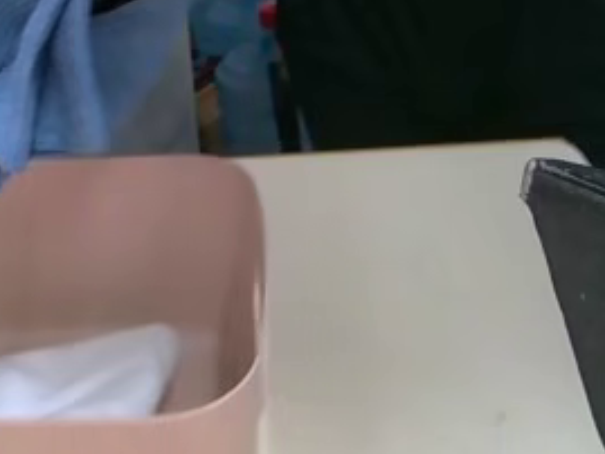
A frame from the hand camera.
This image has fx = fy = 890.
> Please estimate how far point column 570, row 192 lies from point column 226, row 210.
[A] 316 mm [B] 181 mm [C] 962 mm [D] 551 mm
[A]
> Next: point column 412, row 443 or point column 570, row 192, which is closer to the camera?
[A] point column 412, row 443 [B] point column 570, row 192
[B]
> How far away from the viewer does point column 585, row 201 sit?
[A] 95 mm [B] 201 mm [C] 293 mm [D] 138 mm
[A]
> How far away from the viewer does point column 579, row 248 sit?
[A] 98 mm [B] 173 mm [C] 55 mm [D] 308 mm
[A]
> Can you tell me which is farther away, point column 239, row 430 or point column 226, row 210?
[A] point column 239, row 430 [B] point column 226, row 210
[B]
